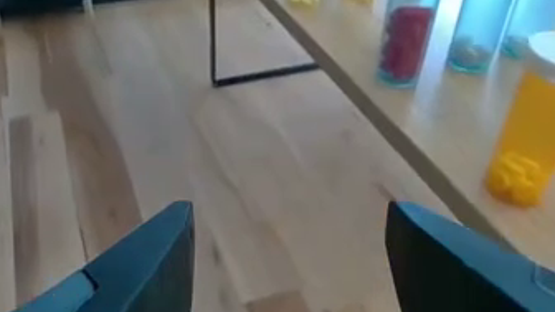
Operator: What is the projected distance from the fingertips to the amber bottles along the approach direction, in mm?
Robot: Around 76 millimeters forward.
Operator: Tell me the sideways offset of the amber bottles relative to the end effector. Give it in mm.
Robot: Maybe 89 millimeters to the right.
